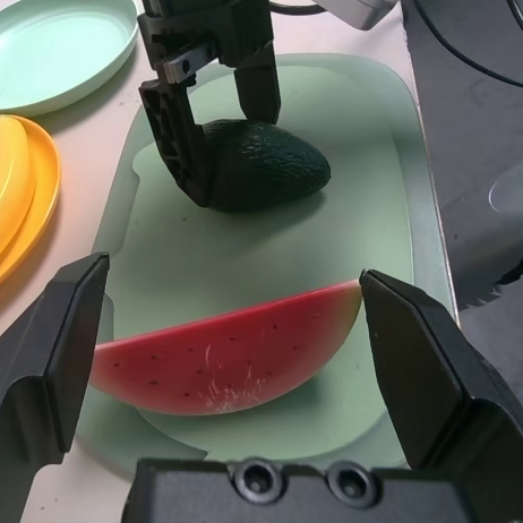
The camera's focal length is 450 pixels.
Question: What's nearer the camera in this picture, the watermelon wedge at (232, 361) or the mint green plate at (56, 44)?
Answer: The nearer one is the watermelon wedge.

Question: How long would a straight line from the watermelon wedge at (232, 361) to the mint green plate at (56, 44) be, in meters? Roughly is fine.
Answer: 0.39 m

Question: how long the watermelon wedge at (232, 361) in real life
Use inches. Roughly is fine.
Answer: My estimate is 4 in.

